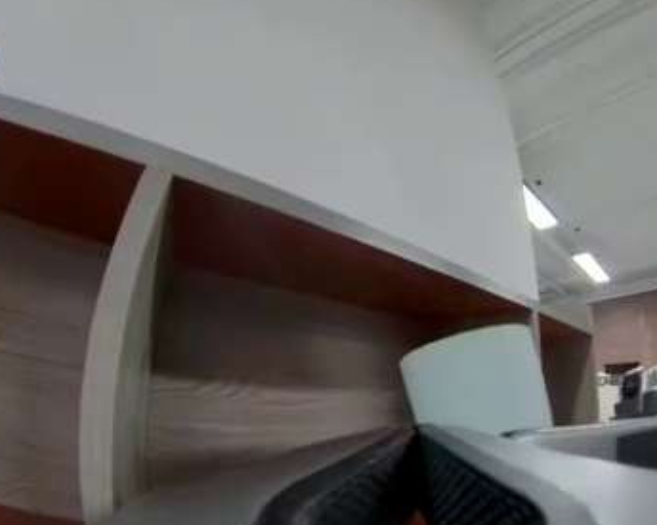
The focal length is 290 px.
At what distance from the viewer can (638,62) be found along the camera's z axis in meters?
0.885

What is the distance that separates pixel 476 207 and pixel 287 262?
0.422 metres

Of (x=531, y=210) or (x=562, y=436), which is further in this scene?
(x=531, y=210)

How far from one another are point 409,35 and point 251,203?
65.9 cm

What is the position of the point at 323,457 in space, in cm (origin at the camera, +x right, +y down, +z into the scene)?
(-0.4, 5.9, 7.8)

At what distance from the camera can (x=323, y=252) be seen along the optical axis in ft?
0.578

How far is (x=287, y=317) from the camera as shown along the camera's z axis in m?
0.258

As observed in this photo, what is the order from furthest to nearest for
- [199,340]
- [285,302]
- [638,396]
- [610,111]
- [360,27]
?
[610,111] → [360,27] → [285,302] → [199,340] → [638,396]

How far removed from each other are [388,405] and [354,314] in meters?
0.104

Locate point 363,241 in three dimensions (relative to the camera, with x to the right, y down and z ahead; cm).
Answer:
(1.9, -1.2, 15.7)

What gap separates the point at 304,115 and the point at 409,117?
203 millimetres

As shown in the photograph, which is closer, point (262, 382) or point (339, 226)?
point (339, 226)

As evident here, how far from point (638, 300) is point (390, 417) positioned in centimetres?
557.6

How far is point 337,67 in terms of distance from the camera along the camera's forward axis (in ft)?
1.293

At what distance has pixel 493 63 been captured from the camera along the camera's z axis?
831 mm

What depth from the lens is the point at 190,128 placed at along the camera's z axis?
270 millimetres

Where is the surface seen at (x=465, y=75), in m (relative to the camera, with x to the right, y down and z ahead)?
(0.328, -0.507, 0.638)

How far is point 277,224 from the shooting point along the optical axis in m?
0.150

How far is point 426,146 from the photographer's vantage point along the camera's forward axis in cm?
44.9

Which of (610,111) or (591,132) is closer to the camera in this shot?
(610,111)

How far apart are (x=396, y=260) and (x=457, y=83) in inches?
25.93

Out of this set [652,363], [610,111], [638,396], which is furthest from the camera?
[652,363]

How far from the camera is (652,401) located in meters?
0.082
